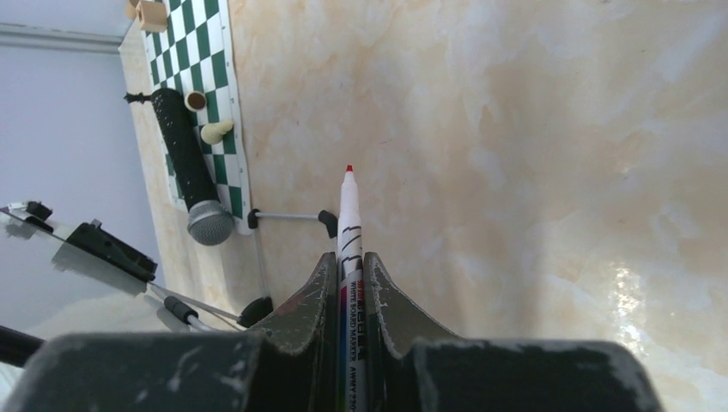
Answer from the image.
the point at <579, 88> z-depth - 6.0 in
estimated 3D distance, the point at <530, 267> to the point at <505, 199> - 1.4 in
the point at <505, 199> depth from viewpoint - 7.4 in
distance camera to the point at <438, 185> - 8.5 in
the point at <590, 126> camera depth - 6.0 in
